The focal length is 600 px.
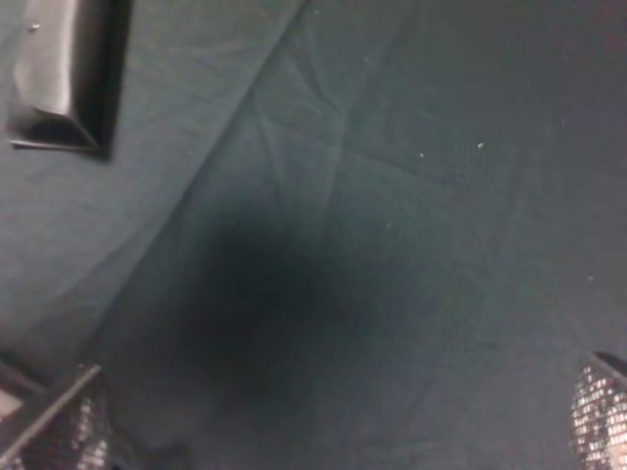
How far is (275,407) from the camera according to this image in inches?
13.82

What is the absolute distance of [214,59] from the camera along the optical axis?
0.459 meters

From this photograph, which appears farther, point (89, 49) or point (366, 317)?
point (89, 49)

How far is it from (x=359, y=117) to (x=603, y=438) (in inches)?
13.22

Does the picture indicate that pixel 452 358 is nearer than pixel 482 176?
Yes

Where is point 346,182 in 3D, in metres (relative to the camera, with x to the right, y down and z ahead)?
(0.021, -0.037, 0.407)

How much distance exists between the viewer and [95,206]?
415mm

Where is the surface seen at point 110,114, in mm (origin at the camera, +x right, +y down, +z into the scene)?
(-152, -90, 444)

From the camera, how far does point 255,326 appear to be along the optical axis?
0.371 meters

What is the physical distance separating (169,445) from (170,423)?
0.012 metres

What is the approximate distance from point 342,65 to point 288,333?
207 mm

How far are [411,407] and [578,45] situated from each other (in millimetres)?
288

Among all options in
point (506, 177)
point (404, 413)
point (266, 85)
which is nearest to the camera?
point (404, 413)

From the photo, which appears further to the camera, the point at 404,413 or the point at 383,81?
the point at 383,81

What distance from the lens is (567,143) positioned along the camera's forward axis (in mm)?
406

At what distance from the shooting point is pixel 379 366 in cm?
35.5

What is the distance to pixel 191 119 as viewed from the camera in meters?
0.438

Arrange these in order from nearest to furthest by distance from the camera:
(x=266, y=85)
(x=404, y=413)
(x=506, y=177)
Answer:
(x=404, y=413), (x=506, y=177), (x=266, y=85)

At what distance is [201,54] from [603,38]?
298 millimetres

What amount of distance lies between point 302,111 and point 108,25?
0.526 feet

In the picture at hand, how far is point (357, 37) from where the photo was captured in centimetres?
45.6

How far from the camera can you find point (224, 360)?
0.365m

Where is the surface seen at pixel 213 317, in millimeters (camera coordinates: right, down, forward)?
(-65, 51, 376)
